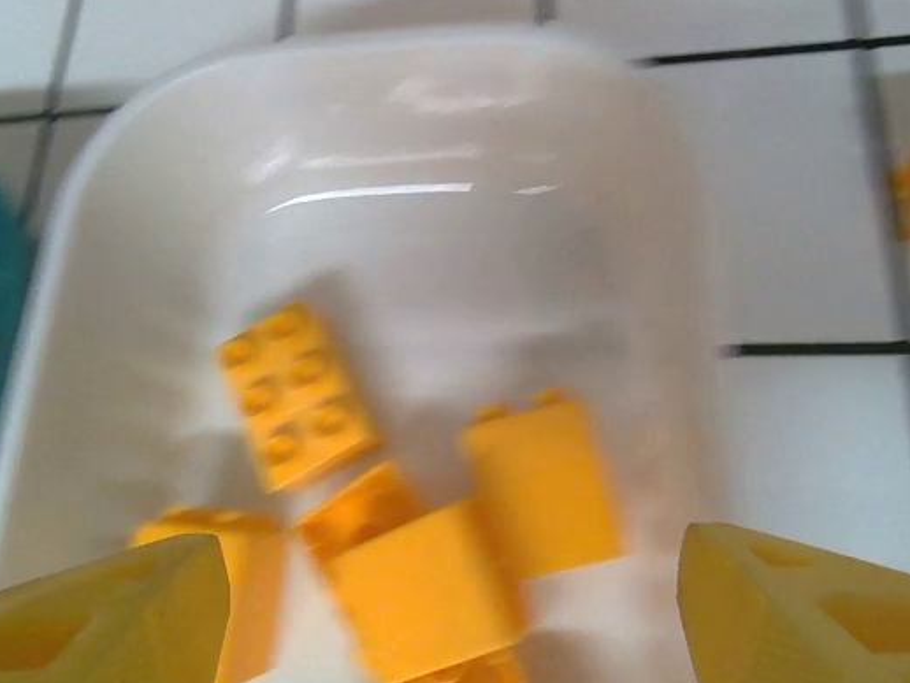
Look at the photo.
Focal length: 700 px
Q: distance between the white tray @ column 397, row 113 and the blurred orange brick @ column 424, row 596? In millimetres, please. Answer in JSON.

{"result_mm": 127}

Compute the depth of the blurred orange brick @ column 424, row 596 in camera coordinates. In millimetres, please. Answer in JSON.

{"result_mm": 160}

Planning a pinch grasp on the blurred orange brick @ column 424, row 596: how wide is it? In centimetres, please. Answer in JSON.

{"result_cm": 3.7}

